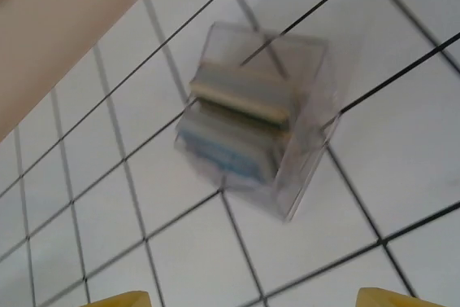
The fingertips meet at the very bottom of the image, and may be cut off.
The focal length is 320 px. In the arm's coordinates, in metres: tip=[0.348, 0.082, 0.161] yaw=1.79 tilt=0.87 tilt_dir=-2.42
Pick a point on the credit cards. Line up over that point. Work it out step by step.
Credit cards: at (230, 135)
Where the gripper would land: (361, 286)
Gap right in the picture ≈ -0.060 m
Gap up in the picture ≈ 0.100 m
Picture right, in the arm's axes = (cos(yaw), sin(yaw)) = (cos(1.79), sin(1.79)) = (-0.217, 0.976)
Picture up, in the arm's axes = (-sin(yaw), cos(yaw)) = (-0.976, -0.217)
Move = gap right · picture right + gap up · picture up = -0.060 · (-0.217, 0.976) + 0.100 · (-0.976, -0.217) = (-0.085, -0.080) m
New position = tip + move = (0.348, 0.082) + (-0.085, -0.080) = (0.263, 0.002) m
Length of the move = √((-0.085)² + (-0.080)²) = 0.117 m
Lined up before the move (within 0.02 m)? 0.117 ≥ 0.02, so no
